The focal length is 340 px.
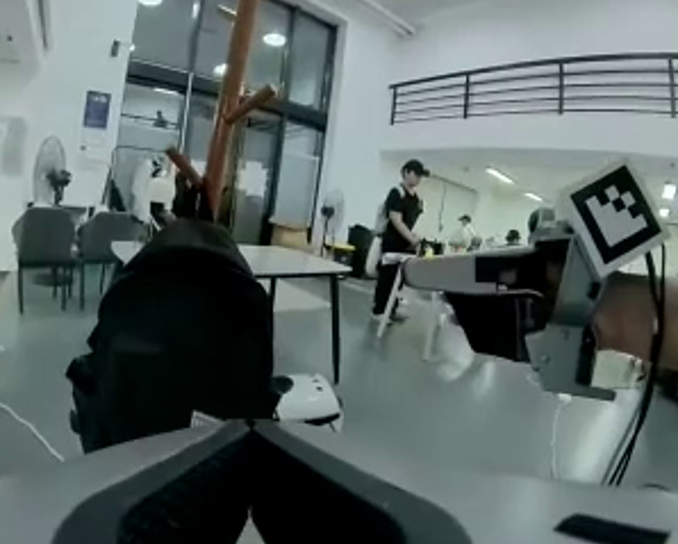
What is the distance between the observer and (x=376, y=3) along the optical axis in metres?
5.385

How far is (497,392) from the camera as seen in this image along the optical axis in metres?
2.488

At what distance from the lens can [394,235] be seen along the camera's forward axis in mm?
3591

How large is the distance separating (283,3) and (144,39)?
263.9 centimetres

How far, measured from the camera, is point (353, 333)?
3173 millimetres

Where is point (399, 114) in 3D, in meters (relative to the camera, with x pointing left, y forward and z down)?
(-1.282, 6.537, -3.040)

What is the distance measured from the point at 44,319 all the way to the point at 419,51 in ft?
23.806

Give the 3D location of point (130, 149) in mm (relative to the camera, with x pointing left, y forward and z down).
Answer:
(2667, 3765, -1633)

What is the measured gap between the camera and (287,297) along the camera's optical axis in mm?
3896

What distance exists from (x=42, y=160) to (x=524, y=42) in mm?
6650

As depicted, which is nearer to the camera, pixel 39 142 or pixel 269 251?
pixel 269 251

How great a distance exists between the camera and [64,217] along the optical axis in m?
1.890

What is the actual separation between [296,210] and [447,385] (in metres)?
4.291

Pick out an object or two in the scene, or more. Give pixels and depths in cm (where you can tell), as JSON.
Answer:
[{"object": "backpack", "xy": [176, 333]}, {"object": "rack pole", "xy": [242, 44], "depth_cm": 45.5}]

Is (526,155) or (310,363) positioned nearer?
(310,363)

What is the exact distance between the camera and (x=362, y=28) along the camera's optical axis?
5.744m

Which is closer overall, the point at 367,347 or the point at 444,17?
the point at 367,347

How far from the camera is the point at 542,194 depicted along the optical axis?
6861mm
